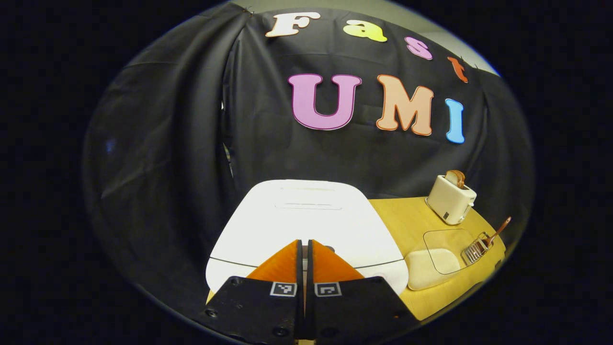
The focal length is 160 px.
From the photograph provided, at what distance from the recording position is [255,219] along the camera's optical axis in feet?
0.674

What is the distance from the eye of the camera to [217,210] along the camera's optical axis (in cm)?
56.3

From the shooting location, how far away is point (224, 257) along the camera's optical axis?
0.418ft

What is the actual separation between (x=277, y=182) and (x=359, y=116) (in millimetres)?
480

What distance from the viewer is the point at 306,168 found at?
659 mm

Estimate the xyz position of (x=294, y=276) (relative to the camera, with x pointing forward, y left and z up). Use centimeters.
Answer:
(8.1, 0.9, -7.5)

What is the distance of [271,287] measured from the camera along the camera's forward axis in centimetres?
6.2

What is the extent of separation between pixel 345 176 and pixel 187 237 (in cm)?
72.8

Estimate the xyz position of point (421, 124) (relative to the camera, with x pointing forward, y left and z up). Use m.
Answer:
(0.530, -0.527, 0.275)

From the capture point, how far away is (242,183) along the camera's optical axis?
0.650 meters

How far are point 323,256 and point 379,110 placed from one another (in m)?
0.642

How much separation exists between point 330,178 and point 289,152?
0.220 metres

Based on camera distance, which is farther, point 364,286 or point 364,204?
point 364,204

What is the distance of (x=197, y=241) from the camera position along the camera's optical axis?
45.6cm

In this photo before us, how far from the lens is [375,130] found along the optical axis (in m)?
0.577

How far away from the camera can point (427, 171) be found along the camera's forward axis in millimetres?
626

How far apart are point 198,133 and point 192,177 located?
183 mm

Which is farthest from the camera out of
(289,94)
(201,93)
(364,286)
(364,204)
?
(289,94)

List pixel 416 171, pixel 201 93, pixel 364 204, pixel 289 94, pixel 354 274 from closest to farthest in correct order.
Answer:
1. pixel 354 274
2. pixel 364 204
3. pixel 201 93
4. pixel 289 94
5. pixel 416 171

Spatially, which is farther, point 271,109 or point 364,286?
point 271,109

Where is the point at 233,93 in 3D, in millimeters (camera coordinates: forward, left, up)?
(485, 301, 385)

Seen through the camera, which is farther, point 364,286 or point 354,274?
point 354,274

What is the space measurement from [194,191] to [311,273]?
57.9 centimetres
